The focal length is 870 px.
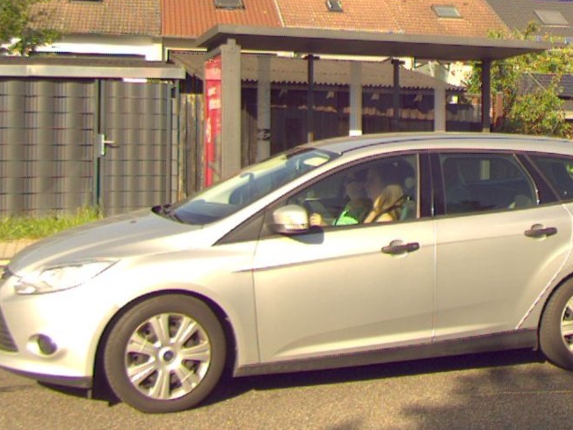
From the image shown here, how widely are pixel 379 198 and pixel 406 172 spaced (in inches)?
25.9

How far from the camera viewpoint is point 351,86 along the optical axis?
1141 cm

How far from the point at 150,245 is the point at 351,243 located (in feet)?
3.61

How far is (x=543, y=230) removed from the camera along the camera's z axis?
5.30 metres

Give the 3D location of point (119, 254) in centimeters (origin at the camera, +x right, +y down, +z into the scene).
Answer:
(-87, 19, 476)

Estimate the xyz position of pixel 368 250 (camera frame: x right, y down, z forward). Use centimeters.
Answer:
(49, 19, 501)

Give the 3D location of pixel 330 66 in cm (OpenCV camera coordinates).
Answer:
(70, -220, 1321)

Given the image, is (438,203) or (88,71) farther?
(88,71)

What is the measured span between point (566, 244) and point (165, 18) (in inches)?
1177

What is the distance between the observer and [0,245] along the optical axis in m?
9.12

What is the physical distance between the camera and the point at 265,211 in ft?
16.3

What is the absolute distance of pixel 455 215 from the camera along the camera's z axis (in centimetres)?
517

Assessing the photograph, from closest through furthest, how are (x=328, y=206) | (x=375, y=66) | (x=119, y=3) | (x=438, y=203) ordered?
(x=328, y=206), (x=438, y=203), (x=375, y=66), (x=119, y=3)

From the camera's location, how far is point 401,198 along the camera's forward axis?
18.0 feet

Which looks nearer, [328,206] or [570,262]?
[328,206]

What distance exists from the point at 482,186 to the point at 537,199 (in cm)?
90

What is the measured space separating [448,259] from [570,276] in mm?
909

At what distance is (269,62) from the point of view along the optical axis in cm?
1288

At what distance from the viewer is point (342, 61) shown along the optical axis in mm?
13732

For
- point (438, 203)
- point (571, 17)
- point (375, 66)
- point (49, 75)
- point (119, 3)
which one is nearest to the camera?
point (438, 203)

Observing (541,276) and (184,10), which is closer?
(541,276)

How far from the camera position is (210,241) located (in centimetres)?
485

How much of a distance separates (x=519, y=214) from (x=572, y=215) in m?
0.39
